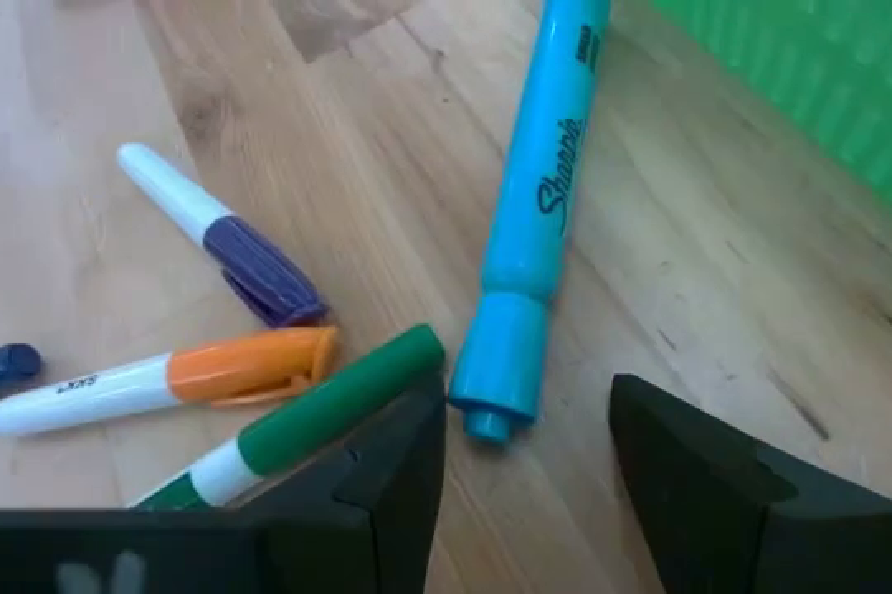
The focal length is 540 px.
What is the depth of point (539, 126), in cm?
12.2
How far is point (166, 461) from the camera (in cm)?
12.4
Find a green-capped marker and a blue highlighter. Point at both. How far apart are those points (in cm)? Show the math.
Green-capped marker: pixel (301, 421), depth ≈ 11.2 cm
Blue highlighter: pixel (534, 198), depth ≈ 11.6 cm
Gap across the image ≈ 6.8 cm
Depth gap = 11.6 - 11.2 = 0.4 cm
Distance = sqrt(gap across the image^2 + depth gap^2) = sqrt(6.8^2 + 0.4^2) = 6.8 cm
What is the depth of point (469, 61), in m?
0.156
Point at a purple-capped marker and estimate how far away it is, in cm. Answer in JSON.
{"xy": [220, 248], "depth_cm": 13.2}
